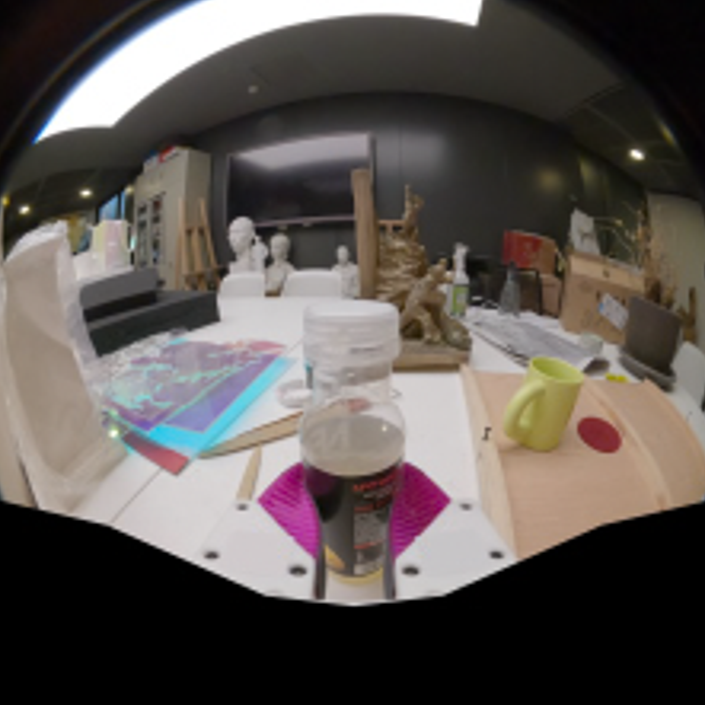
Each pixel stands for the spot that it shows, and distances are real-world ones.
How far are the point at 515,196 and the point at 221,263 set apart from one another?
3098 millimetres

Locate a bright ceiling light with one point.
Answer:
(237, 36)

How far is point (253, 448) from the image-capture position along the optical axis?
0.299 meters

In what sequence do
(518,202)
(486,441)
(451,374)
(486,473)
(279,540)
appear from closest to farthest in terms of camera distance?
(279,540)
(486,473)
(486,441)
(451,374)
(518,202)

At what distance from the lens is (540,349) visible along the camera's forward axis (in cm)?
57.5

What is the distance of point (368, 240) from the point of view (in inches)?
21.50

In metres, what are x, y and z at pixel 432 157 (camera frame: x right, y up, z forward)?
(0.726, 1.789, 2.016)

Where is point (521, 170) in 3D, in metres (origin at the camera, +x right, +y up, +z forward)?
(1.635, 1.770, 1.861)

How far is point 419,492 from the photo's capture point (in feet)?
0.346

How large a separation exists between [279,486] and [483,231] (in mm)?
2671

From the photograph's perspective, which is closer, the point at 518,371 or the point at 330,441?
the point at 330,441

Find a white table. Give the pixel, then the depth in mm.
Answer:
(445, 425), 339 mm

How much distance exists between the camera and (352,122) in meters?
1.986

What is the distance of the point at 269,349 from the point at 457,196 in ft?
7.901

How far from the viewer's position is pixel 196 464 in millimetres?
262

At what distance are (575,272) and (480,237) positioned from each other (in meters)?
1.743

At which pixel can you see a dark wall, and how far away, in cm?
[476, 141], 185.4 cm

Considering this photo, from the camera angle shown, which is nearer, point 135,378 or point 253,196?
point 135,378

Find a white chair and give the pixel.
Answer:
(46,381)

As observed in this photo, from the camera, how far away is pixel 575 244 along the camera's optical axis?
1638mm

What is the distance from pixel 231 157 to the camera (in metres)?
2.181
